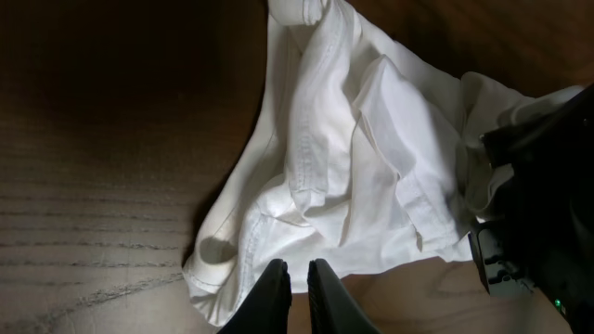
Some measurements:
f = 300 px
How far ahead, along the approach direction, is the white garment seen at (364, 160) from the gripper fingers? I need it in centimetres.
10.1 centimetres

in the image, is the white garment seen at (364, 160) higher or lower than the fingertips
higher

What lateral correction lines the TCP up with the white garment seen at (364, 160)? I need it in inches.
right 1.6 inches

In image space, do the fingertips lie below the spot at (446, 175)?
yes

